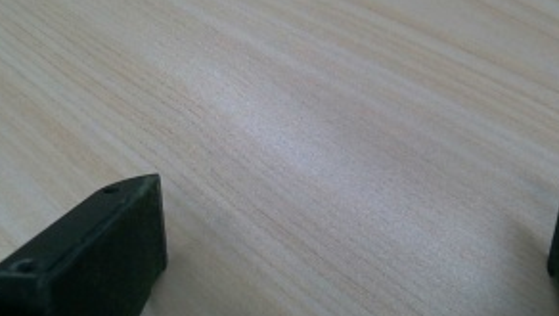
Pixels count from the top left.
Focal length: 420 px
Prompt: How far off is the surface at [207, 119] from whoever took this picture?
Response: ~12.0 cm

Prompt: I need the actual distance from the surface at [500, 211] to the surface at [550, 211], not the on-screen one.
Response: ~1.3 cm

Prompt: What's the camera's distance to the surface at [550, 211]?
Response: ~9.9 cm

